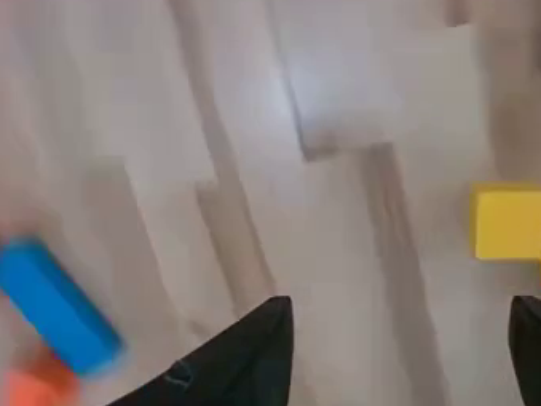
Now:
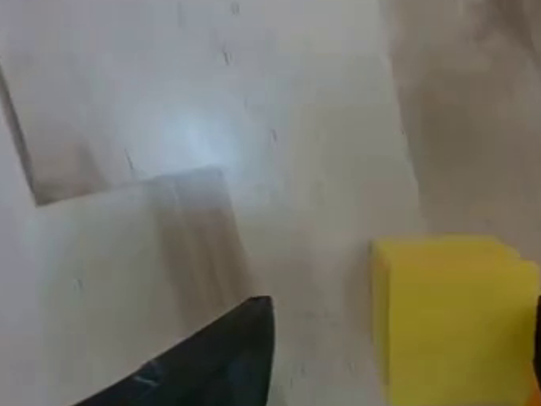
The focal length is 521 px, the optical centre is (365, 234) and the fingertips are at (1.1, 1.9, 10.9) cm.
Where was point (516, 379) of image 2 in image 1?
[539, 249]
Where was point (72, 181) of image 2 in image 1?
[323, 149]
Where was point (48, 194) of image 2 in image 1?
[311, 156]
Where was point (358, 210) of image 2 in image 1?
[462, 166]
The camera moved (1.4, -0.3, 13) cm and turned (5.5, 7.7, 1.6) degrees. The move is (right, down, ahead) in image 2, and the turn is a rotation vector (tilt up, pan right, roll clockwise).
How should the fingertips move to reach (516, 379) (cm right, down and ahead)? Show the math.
Same point in image 1: (539, 249)
Lens distortion: small
With the camera's turn undone = (539, 249) rotated by (-5.5, -7.7, -1.6) degrees = (466, 294)
Shift in y = 294 - 379 = -85 px
Pixels from centre = 294 - 234 = 60 px
Depth = (focal length * move down - pixels from centre * move ahead) / shift = (521 * (-0.3) - 60 * 13) / (-85) = (-156.3 - 780) / (-85) = -936.3 / (-85) = 11.0 cm
Right of the camera = (x - centre x) * depth / focal length = (516 - 365) * 11.0 / 521 = 3.2 cm
Down from the camera = (y - centre y) * depth / focal length = (379 - 234) * 11.0 / 521 = 3.1 cm
From the fingertips = (right, down, depth) - fingertips = (3.2, 3.1, 11.0) - (1.1, 1.9, 10.9) = (2.1, 1.2, 0.1) cm
Would the fingertips close on that exact spot? maybe
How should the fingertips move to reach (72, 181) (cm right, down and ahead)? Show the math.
Same point in image 1: (323, 149)
Lens distortion: small
With the camera's turn undone = (323, 149) rotated by (-5.5, -7.7, -1.6) degrees = (250, 201)
Shift in x = 250 - 72 = 178 px
Pixels from centre = 250 - 365 = -115 px
Depth = (focal length * move right - pixels from centre * move ahead) / shift = (521 * 1.4 - (-115) * 13) / 178 = (729.4 - (-1495)) / 178 = 2224.4 / 178 = 12.5 cm
Right of the camera = (x - centre x) * depth / focal length = (72 - 365) * 12.5 / 521 = -7.0 cm
Down from the camera = (y - centre y) * depth / focal length = (181 - 234) * 12.5 / 521 = -1.3 cm
From the fingertips = (right, down, depth) - fingertips = (-7.0, -1.3, 12.5) - (1.1, 1.9, 10.9) = (-8.1, -3.2, 1.6) cm
Would the fingertips close on that exact spot? no
